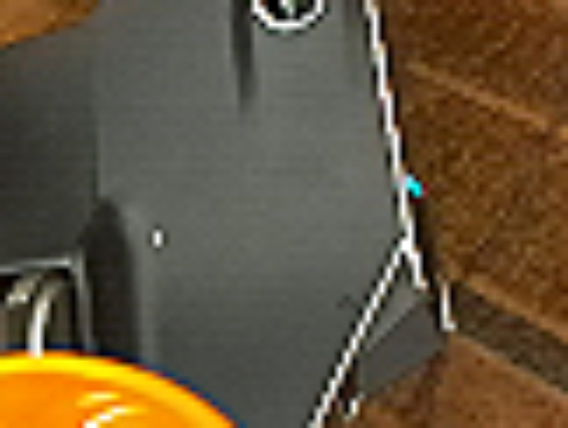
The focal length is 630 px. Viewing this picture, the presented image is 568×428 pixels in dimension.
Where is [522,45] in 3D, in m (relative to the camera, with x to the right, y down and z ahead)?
(0.242, -0.174, 0.722)

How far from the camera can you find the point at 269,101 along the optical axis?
47.3 centimetres

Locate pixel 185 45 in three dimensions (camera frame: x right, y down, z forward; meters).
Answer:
(-0.077, -0.132, 0.494)

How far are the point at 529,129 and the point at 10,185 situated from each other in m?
0.52

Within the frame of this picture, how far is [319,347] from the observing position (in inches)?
16.78

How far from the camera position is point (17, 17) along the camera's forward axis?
0.86 m

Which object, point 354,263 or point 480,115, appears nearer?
point 354,263

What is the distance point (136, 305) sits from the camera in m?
0.46

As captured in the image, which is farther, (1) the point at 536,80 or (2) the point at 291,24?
(1) the point at 536,80

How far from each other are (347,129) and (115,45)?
203mm

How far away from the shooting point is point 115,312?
0.46 metres

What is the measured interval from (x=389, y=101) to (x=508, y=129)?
0.30 m

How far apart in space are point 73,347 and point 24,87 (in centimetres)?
25.8

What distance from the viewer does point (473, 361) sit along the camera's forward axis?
2.278 ft

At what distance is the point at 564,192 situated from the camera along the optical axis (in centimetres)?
70.0

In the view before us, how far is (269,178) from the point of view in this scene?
1.514 ft

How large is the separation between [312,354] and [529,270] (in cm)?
35.4

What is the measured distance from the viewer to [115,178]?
484 mm

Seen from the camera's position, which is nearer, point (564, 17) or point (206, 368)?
point (206, 368)

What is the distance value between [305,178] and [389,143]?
2.37 inches

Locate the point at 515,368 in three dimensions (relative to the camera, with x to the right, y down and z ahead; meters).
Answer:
(0.229, 0.157, 0.688)
